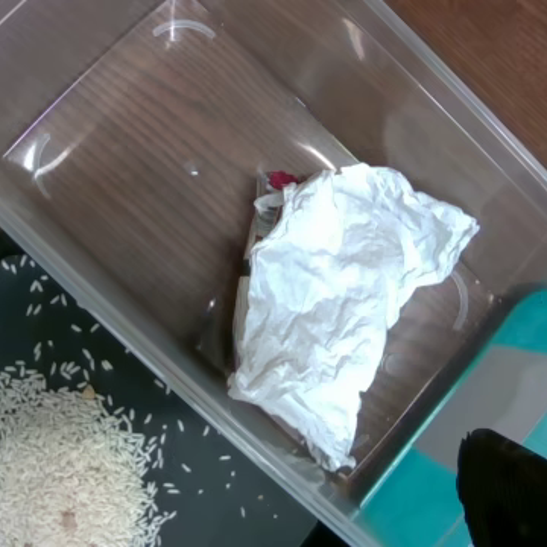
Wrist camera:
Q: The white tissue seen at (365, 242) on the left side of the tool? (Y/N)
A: N
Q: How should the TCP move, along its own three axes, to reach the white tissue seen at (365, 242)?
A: 7.8 cm to the right, 3.3 cm down, 18.5 cm forward
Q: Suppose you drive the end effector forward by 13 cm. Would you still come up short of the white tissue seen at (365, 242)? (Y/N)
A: Y
